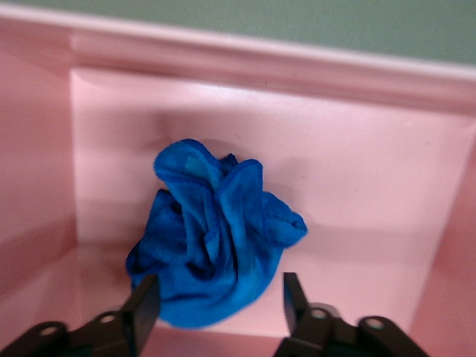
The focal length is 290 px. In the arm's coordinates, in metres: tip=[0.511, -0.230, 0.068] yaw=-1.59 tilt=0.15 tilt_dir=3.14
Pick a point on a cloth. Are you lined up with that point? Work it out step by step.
Cloth: at (217, 234)
Going straight down, the gripper lands at: (223, 250)
Offset right in the image ≈ -0.003 m
Offset up in the image ≈ 0.012 m
Image right, in the arm's axes = (cos(yaw), sin(yaw)) = (cos(-1.59), sin(-1.59)) = (-0.019, -1.000)
Image up, in the arm's axes = (-sin(yaw), cos(yaw)) = (1.000, -0.019)
Move = offset right · image right + offset up · image up = -0.003 · (-0.019, -1.000) + 0.012 · (1.000, -0.019) = (0.012, 0.003) m
New position = tip + move = (0.511, -0.230) + (0.012, 0.003) = (0.523, -0.227) m
Distance to move = √(0.012² + 0.003²) = 0.012 m
Lined up (within 0.02 m)? 0.012 < 0.02, so yes
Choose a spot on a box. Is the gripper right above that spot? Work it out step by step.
Box: at (361, 137)
Going straight down, the gripper lands at: (223, 250)
Offset right in the image ≈ 0.102 m
Offset up in the image ≈ 0.073 m
Image right, in the arm's axes = (cos(yaw), sin(yaw)) = (cos(-1.59), sin(-1.59)) = (-0.019, -1.000)
Image up, in the arm's axes = (-sin(yaw), cos(yaw)) = (1.000, -0.019)
Move = offset right · image right + offset up · image up = 0.102 · (-0.019, -1.000) + 0.073 · (1.000, -0.019) = (0.071, -0.103) m
New position = tip + move = (0.511, -0.230) + (0.071, -0.103) = (0.582, -0.333) m
Distance to move = √(0.071² + (-0.103)²) = 0.125 m
Lined up (within 0.02 m)? 0.125 ≥ 0.02, so no
